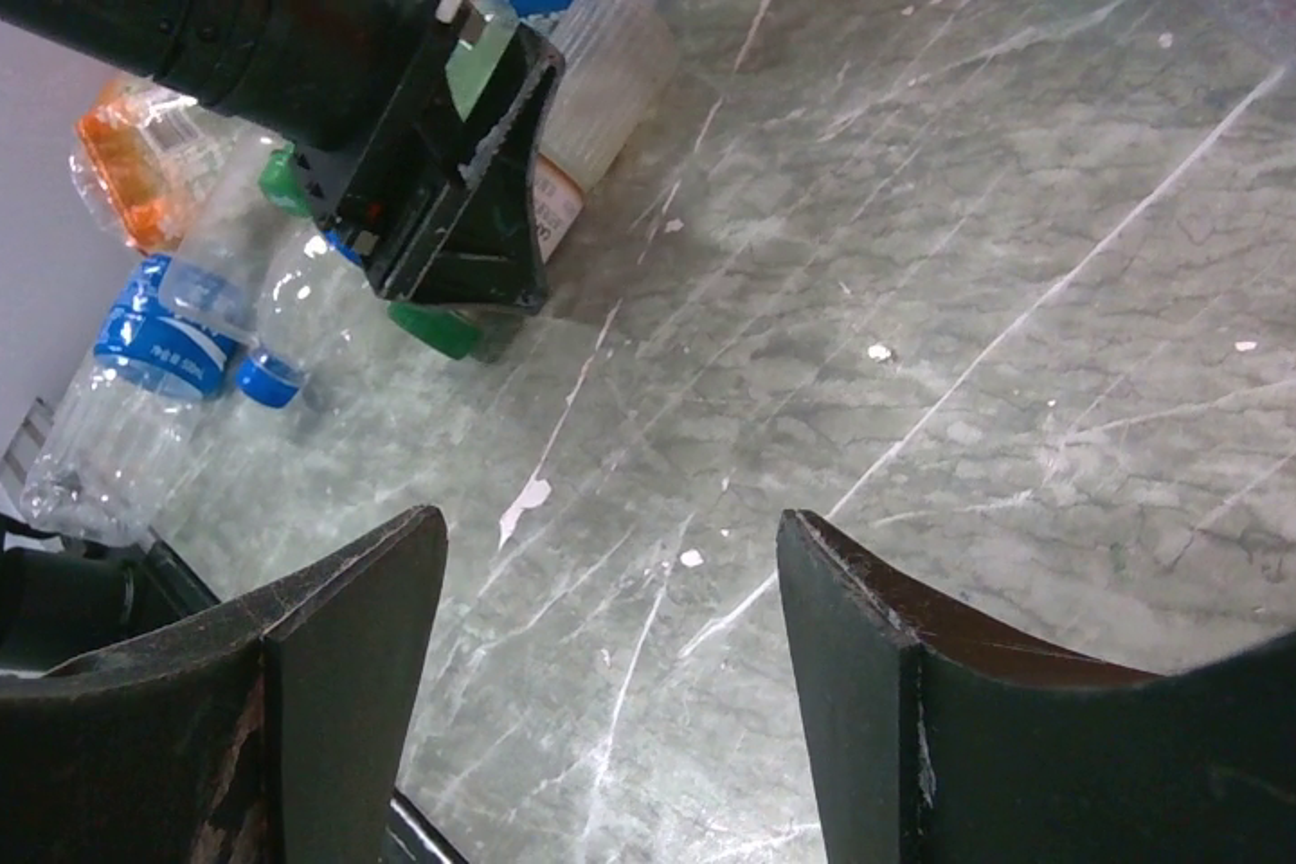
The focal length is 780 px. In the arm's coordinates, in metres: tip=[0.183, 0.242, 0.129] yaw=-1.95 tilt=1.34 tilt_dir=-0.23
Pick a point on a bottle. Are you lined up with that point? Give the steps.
Bottle: at (110, 459)
Going straight down, the gripper lands at: (834, 623)
Gap right in the picture: about -0.422 m
Gap up in the picture: about 0.132 m
Picture right, in the arm's axes = (cos(yaw), sin(yaw)) = (cos(-1.95), sin(-1.95)) = (-0.370, -0.929)
Picture up, in the arm's axes = (-sin(yaw), cos(yaw)) = (0.929, -0.370)
Move = gap right * picture right + gap up * picture up = -0.422 * (-0.370, -0.929) + 0.132 * (0.929, -0.370) = (0.279, 0.343) m
New position = tip + move = (0.183, 0.242) + (0.279, 0.343) = (0.462, 0.585) m
Length of the move = sqrt(0.279^2 + 0.343^2) = 0.442 m
Lined up (within 0.02 m)? 0.442 >= 0.02, so no
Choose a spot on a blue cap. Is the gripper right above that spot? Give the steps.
Blue cap: at (270, 382)
Going straight down, the gripper lands at: (834, 623)
Gap right in the picture: about -0.273 m
Gap up in the picture: about 0.144 m
Picture right, in the arm's axes = (cos(yaw), sin(yaw)) = (cos(-1.95), sin(-1.95)) = (-0.370, -0.929)
Picture up, in the arm's axes = (-sin(yaw), cos(yaw)) = (0.929, -0.370)
Move = gap right * picture right + gap up * picture up = -0.273 * (-0.370, -0.929) + 0.144 * (0.929, -0.370) = (0.235, 0.200) m
New position = tip + move = (0.183, 0.242) + (0.235, 0.200) = (0.418, 0.442) m
Length of the move = sqrt(0.235^2 + 0.200^2) = 0.309 m
Lined up (within 0.02 m)? 0.309 >= 0.02, so no
